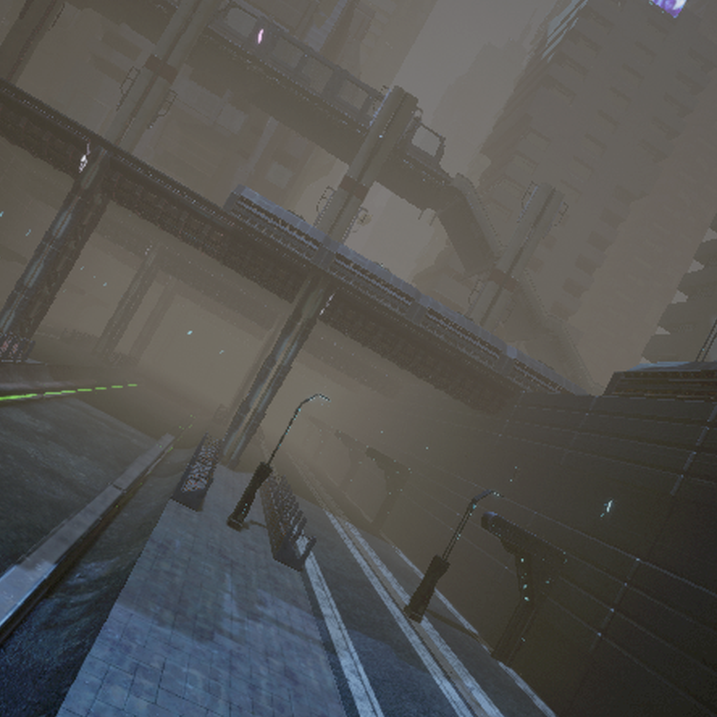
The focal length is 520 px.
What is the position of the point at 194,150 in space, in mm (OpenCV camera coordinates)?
(-16589, -20560, 51247)

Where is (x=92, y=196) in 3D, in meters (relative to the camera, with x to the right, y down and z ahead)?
(-14.31, -8.65, 26.71)

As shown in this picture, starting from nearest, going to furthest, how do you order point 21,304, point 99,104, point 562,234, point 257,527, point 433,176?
point 257,527 < point 21,304 < point 433,176 < point 99,104 < point 562,234

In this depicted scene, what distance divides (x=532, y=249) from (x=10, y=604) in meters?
43.0

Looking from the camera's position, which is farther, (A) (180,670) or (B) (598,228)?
(B) (598,228)

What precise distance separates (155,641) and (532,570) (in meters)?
16.0

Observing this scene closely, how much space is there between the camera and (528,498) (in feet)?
83.1

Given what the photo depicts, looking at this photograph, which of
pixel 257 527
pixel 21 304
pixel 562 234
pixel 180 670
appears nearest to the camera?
pixel 180 670

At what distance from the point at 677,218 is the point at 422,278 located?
46913 millimetres

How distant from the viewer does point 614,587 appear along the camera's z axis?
1836 centimetres

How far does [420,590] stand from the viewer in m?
19.3

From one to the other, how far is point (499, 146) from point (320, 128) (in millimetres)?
32020

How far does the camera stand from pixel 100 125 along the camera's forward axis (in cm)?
5175

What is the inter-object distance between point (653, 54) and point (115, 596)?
3046 inches

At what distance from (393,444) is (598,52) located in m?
51.0

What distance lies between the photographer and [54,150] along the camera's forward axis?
26.4 m

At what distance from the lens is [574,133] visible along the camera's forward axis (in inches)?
2448

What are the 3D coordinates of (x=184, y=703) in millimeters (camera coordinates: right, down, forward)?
(-2672, 5302, 7355)

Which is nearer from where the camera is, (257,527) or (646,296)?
(257,527)

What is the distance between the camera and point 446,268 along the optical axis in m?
57.7

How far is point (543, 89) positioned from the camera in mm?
61473

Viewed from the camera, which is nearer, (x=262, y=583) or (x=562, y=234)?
(x=262, y=583)

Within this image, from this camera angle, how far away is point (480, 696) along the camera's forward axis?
1510 cm
